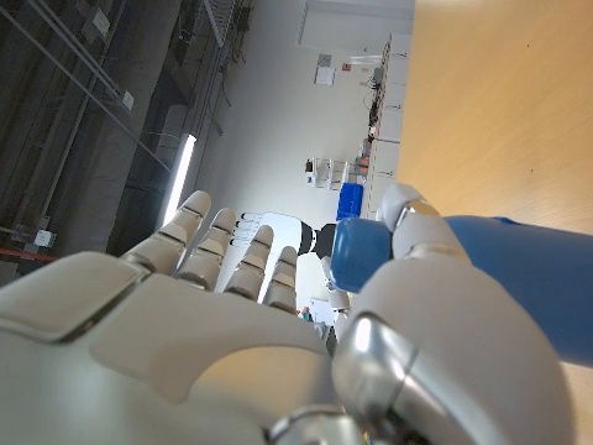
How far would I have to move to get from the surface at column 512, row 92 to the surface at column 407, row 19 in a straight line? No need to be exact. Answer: Roughly 444 cm.
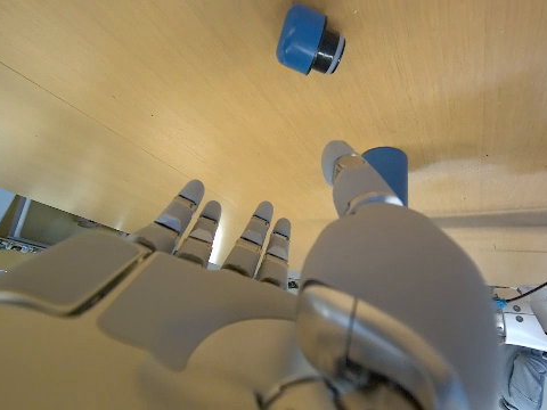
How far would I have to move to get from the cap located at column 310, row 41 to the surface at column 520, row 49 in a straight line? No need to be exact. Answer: Roughly 18 cm.
